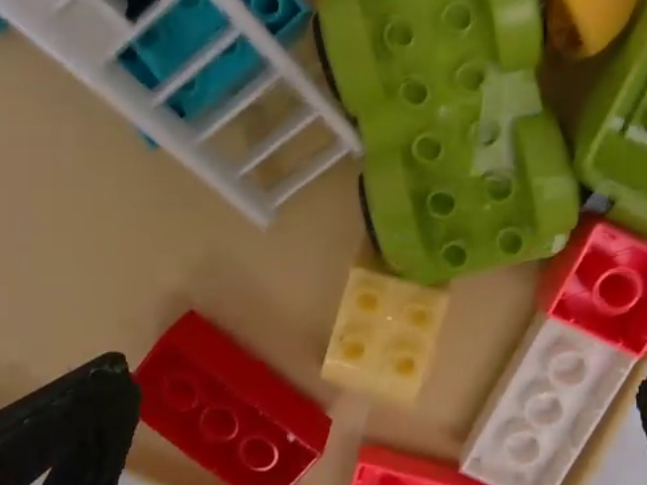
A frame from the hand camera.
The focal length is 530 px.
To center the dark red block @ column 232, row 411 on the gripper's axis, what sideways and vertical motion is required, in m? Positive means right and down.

[-0.050, +0.067]

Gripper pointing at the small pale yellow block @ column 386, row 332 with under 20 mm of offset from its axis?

Nope

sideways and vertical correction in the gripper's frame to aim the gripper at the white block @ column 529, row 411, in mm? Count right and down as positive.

[+48, +69]

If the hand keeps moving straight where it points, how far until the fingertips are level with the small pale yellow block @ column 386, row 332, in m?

0.061

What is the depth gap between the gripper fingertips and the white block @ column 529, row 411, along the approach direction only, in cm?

5.5

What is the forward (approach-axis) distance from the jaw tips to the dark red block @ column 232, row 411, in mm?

53

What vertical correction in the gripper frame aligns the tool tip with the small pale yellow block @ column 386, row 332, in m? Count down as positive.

+0.040

